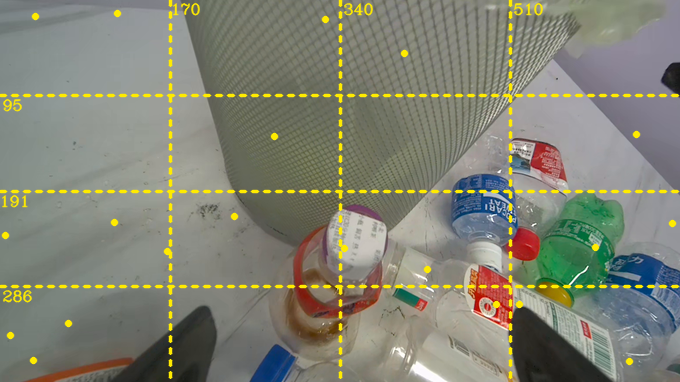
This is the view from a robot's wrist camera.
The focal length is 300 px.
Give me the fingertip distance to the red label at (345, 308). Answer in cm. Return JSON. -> {"answer_cm": 8.3}
